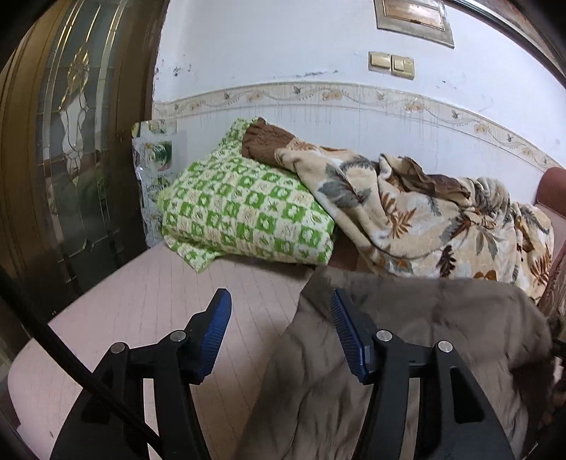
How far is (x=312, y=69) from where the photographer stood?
0.62 m

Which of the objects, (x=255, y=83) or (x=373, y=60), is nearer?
(x=373, y=60)

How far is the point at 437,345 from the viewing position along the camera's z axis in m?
0.06

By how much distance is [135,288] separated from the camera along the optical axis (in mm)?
450

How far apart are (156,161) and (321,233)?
72.4 cm

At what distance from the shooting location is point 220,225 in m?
0.51

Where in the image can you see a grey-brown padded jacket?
(407, 339)

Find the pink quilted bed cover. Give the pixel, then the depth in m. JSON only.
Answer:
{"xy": [149, 301], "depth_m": 0.421}

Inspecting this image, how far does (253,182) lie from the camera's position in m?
0.51

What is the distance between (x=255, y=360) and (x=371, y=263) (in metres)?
0.32

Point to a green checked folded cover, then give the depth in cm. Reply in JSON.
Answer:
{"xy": [244, 210], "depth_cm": 48.2}

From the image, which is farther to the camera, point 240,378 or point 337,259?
point 337,259

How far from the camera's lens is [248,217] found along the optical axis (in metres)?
0.48

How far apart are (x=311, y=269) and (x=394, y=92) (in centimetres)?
67.1

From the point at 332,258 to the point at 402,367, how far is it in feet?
1.63

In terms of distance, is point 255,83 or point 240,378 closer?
point 240,378

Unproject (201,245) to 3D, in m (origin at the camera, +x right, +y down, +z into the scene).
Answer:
(-0.232, 0.025, 0.599)

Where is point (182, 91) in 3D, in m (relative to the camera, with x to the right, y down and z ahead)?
(-0.481, -0.697, 0.794)

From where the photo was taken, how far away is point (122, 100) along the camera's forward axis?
0.62 m

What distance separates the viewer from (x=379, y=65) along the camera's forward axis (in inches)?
21.24
